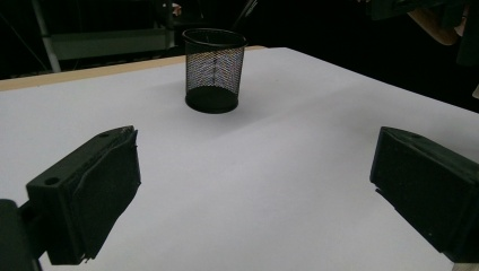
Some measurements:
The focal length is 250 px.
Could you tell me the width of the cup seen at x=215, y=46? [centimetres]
7.5 centimeters.

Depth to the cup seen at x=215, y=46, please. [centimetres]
30.0 centimeters.

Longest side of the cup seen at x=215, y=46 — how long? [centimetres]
12.8 centimeters.

